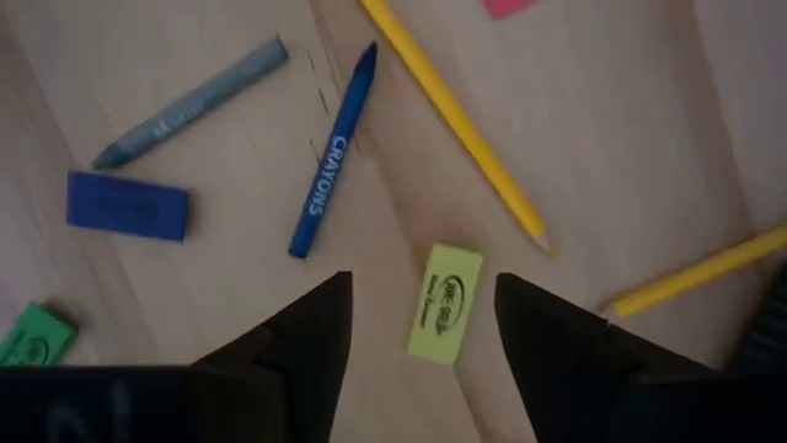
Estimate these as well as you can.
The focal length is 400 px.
Input: In pixel coordinates, is x of the blue eraser at (121, 204) minus x of the grey-blue crayon at (268, 55) negative or positive?
Output: negative
Input: Putting the blue eraser at (121, 204) and the small yellow eraser at (455, 263) in a lunchbox without changing their sideways order in the image, on which side does the small yellow eraser at (455, 263) end up: right or left?
Output: right
Input: If the grey-blue crayon at (268, 55) is struck on the side facing toward the small yellow eraser at (455, 263), which way does it get knocked from the camera's view, left or right?
Output: left
